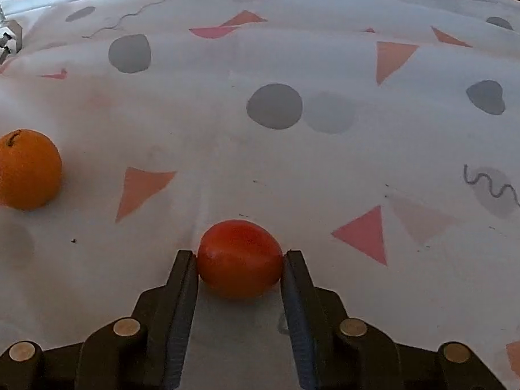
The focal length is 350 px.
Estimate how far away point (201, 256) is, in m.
0.12
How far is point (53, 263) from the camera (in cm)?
13.1
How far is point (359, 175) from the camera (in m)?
0.15
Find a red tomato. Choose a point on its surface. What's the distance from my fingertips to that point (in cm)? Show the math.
Where the fingertips would meet: at (240, 263), depth ≈ 12.9 cm
Red tomato: at (241, 261), depth ≈ 10.8 cm
Ahead = object depth - fingertip depth = 10.8 - 12.9 = -2.1 cm
Right of the fingertips ≈ 0.0 cm
Down from the fingertips ≈ -0.7 cm
Total distance = sqrt(ahead^2 + right^2 + down^2) = sqrt((-2.1)^2 + 0.0^2 + (-0.7)^2) = 2.2 cm
